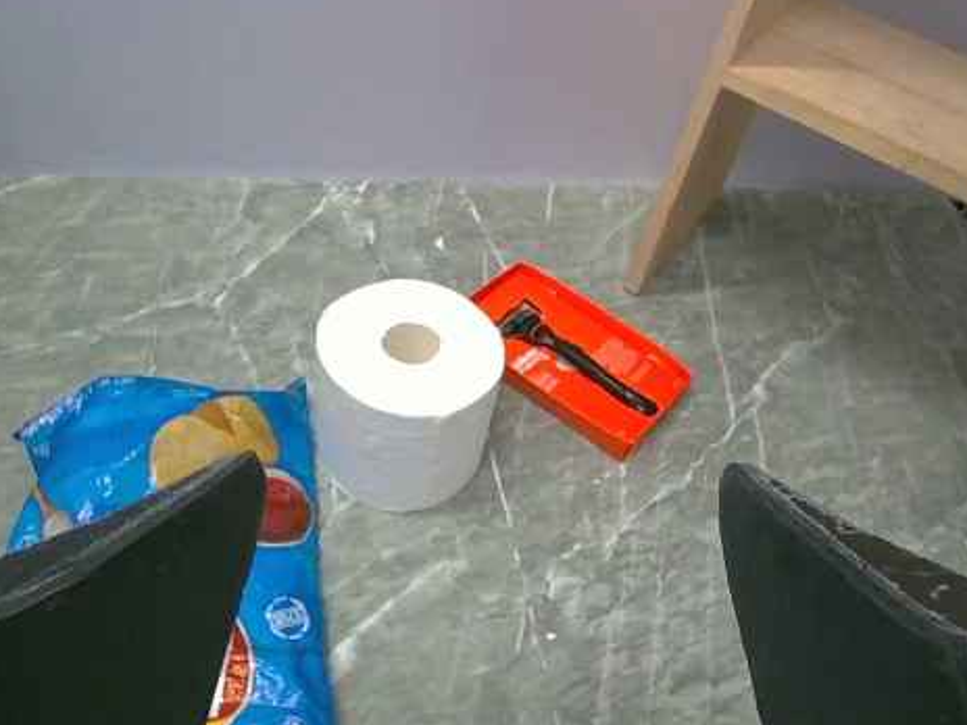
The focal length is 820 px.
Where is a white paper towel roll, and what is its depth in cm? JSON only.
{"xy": [405, 386], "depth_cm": 46.2}
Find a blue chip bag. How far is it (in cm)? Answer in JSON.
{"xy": [121, 438], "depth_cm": 46.7}
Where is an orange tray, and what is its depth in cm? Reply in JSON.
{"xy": [628, 355], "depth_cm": 63.8}
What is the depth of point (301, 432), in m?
0.530
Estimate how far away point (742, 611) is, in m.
0.132
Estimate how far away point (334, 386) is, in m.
0.458
